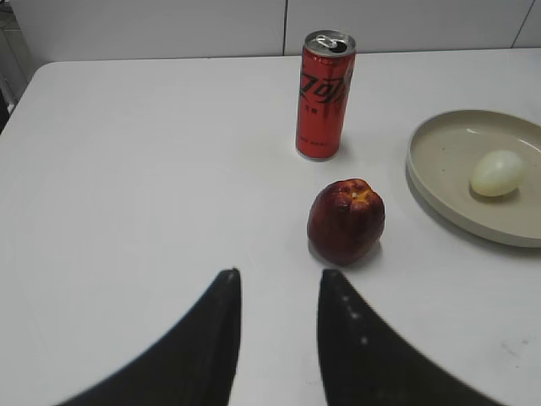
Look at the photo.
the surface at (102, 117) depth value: 540 mm
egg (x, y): (496, 172)
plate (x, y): (432, 182)
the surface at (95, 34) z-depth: 618 mm
